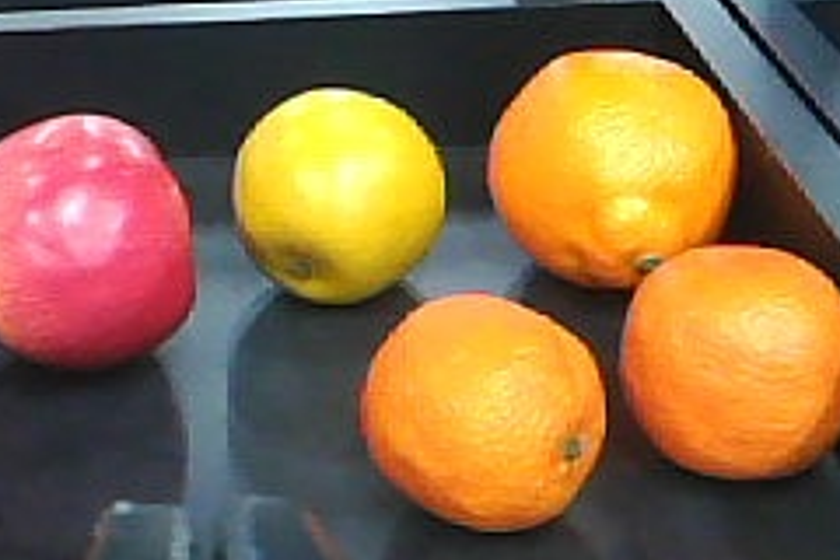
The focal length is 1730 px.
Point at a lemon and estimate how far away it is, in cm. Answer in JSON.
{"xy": [334, 183], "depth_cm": 65.0}
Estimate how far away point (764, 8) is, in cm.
75.8
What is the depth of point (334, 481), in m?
0.585
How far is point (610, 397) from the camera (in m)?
0.612
